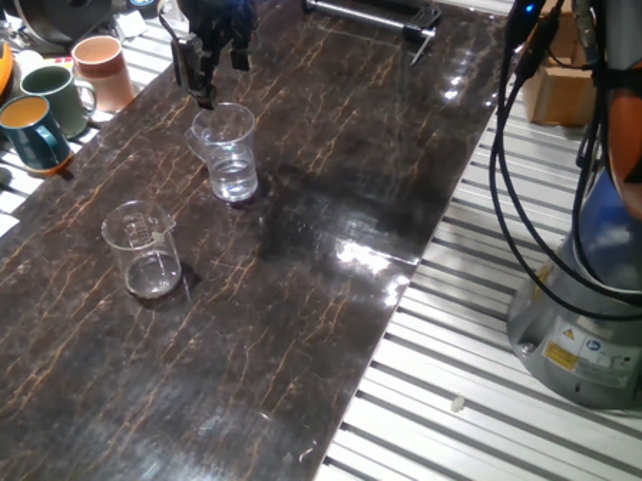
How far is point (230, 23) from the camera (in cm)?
77.0
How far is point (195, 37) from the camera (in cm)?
73.7
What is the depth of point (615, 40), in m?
0.490
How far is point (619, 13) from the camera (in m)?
0.480
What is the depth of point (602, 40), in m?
0.507
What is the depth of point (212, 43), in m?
0.757
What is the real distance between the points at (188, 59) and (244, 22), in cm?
13.9
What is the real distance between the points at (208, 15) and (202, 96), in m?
0.102
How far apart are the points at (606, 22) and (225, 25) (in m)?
0.432
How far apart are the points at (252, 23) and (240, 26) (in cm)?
4.0
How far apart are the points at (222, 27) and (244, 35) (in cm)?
4.4
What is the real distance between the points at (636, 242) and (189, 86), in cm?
49.1
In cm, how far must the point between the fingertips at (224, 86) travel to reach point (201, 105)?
5.6
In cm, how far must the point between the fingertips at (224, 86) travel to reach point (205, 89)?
5.7
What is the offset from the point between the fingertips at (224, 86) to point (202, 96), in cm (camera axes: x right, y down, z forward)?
-1.9, 2.3, -5.2
